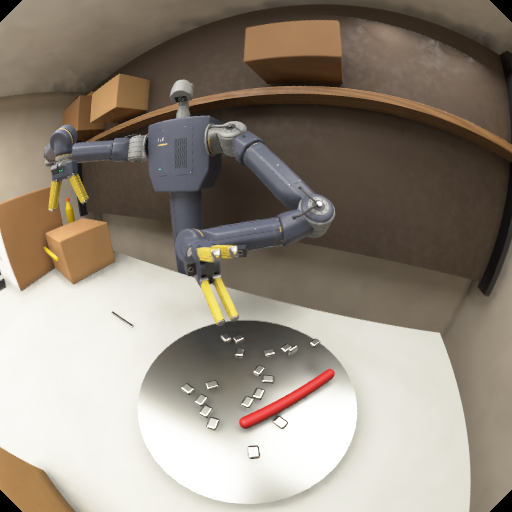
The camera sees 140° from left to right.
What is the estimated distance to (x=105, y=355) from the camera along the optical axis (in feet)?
1.420

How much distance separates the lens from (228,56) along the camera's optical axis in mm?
788

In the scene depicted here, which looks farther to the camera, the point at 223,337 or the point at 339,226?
the point at 339,226

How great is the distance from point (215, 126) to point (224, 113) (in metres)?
0.427

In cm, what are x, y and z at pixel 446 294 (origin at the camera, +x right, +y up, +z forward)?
(141.9, -28.7, 107.8)

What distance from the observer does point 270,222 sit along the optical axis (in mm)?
526

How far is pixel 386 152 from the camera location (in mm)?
746

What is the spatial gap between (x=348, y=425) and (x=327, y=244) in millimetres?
875

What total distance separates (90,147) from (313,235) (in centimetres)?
99.5

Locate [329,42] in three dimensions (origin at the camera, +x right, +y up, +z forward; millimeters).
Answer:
(264, 766, 432)

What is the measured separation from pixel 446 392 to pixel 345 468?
1.198ft

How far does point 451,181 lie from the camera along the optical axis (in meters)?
0.645

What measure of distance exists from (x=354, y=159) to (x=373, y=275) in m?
0.821

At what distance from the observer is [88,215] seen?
2.067 meters

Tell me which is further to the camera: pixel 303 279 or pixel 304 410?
pixel 303 279

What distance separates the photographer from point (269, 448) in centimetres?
24.2

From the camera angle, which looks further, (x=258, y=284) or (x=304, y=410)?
(x=258, y=284)

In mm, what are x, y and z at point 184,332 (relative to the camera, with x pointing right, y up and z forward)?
(-211, -226, 564)

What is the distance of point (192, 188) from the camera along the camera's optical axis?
77.1cm

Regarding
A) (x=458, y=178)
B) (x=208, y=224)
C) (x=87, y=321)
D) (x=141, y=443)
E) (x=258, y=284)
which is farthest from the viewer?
(x=258, y=284)

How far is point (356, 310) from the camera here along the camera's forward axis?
1428mm

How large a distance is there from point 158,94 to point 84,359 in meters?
1.551

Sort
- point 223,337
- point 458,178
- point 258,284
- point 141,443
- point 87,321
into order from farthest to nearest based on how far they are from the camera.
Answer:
point 258,284, point 458,178, point 87,321, point 223,337, point 141,443
